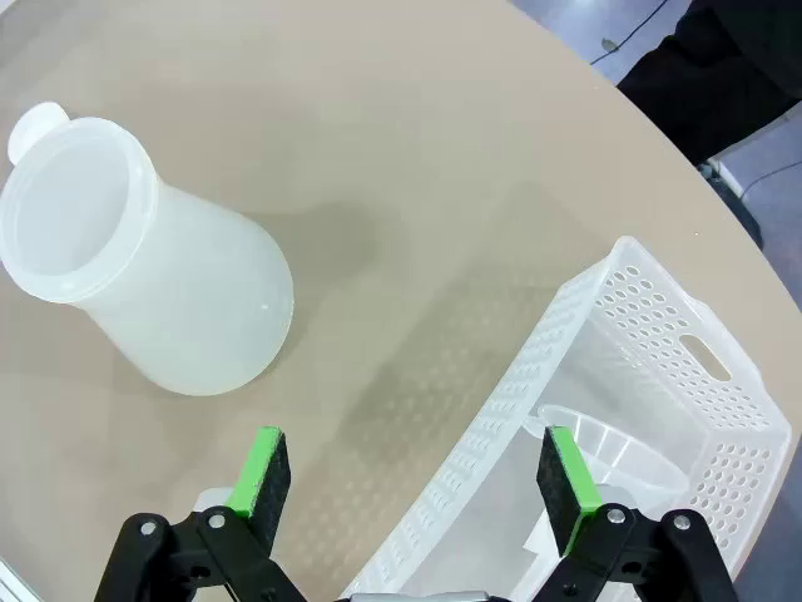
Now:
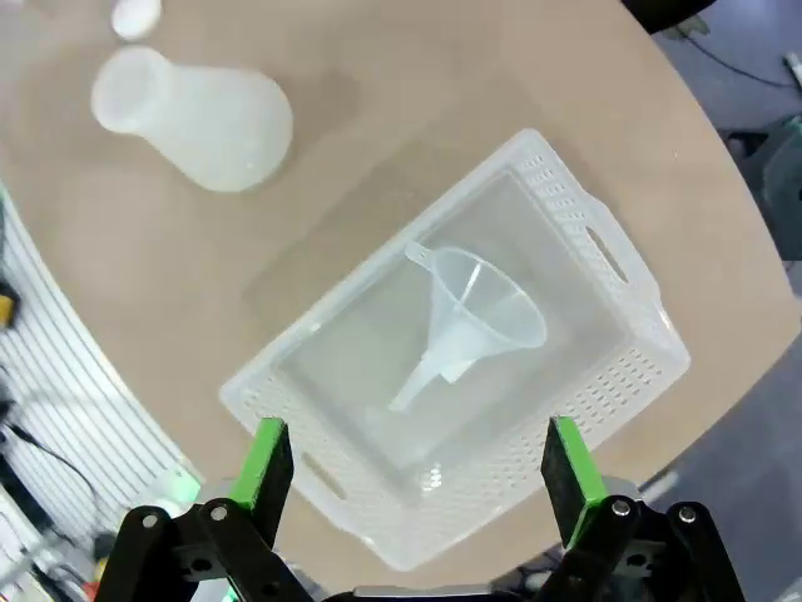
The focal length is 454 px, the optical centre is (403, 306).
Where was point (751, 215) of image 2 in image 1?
[765, 268]
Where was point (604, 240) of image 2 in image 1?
[706, 342]
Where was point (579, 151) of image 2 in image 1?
hidden
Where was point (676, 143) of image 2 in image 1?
[696, 220]
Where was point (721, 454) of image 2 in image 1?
hidden
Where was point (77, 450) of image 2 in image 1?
out of view
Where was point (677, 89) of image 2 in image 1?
[681, 164]
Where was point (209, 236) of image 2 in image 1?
[192, 461]
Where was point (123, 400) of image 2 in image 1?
out of view
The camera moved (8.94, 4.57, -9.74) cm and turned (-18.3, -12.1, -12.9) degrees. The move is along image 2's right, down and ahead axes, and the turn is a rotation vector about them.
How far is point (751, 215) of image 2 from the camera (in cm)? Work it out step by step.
Same point in image 1: (765, 268)
Lens distortion: too large to triangulate
Depth by eye ≈ 34.4 cm
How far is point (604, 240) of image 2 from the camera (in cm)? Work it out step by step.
Same point in image 1: (706, 342)
Lens distortion: too large to triangulate
Depth by eye ≈ 29.0 cm
